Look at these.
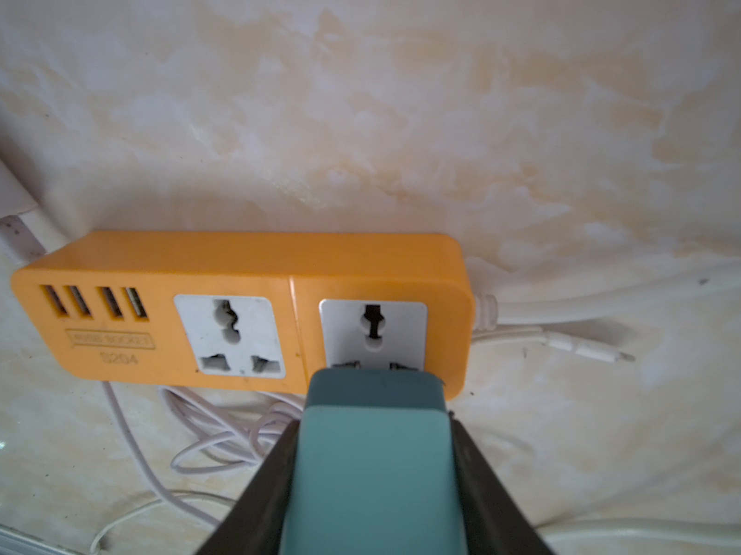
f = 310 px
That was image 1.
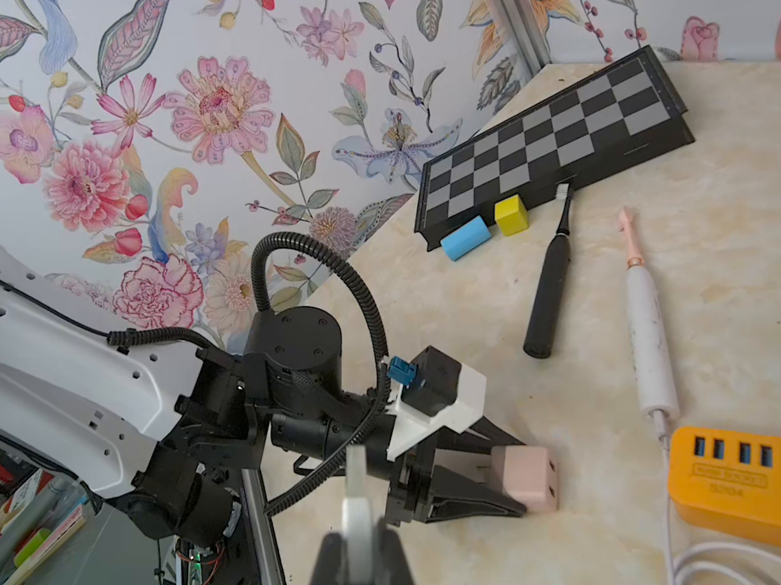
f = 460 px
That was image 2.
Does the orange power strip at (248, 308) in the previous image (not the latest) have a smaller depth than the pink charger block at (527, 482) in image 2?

yes

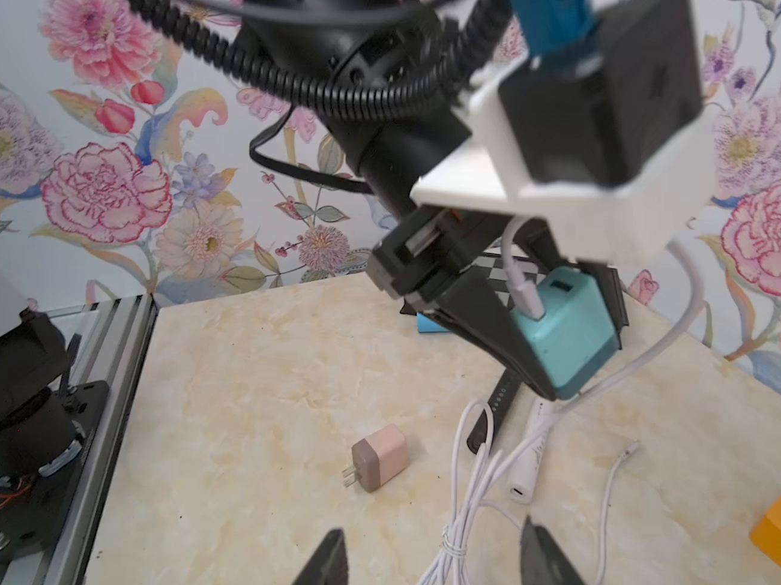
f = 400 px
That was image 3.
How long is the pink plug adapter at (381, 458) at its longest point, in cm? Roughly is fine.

7

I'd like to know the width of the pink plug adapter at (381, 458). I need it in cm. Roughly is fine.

4

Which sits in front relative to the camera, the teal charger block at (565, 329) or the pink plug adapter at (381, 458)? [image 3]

teal charger block

